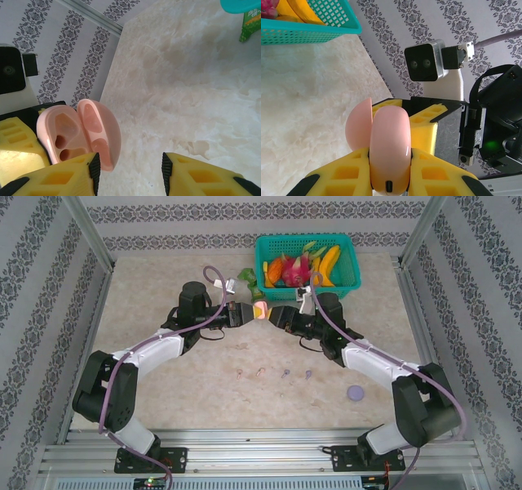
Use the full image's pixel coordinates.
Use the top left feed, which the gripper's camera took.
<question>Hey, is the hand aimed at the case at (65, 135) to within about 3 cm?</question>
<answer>Nope.</answer>
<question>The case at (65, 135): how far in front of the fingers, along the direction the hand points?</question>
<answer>Approx. 0.010 m.</answer>
